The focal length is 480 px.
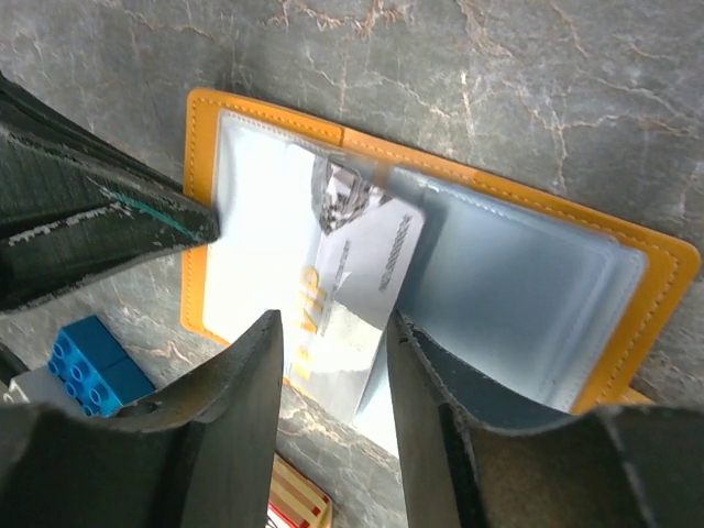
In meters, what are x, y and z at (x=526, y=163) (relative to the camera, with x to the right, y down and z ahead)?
(0.047, -0.027, 0.129)

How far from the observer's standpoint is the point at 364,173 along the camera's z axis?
0.145 meters

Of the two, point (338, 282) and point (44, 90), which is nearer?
point (338, 282)

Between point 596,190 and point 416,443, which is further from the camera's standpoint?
point 596,190

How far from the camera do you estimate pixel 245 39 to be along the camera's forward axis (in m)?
0.161

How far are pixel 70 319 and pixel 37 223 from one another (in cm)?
14.9

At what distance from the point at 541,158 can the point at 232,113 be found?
10.2cm

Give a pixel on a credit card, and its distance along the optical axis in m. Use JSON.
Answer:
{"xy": [366, 276], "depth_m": 0.150}

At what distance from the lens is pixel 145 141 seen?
0.654ft

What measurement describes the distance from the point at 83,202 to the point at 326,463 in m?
0.137

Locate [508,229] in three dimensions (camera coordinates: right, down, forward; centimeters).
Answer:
(4.3, -1.0, 13.1)

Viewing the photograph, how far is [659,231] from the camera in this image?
11.8 cm

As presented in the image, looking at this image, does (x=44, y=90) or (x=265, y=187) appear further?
(x=44, y=90)

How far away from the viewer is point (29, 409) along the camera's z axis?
3.4 cm

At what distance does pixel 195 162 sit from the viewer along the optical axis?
177 mm

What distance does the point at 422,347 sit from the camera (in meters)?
0.110

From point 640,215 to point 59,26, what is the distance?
0.239 metres

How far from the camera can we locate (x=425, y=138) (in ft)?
0.462
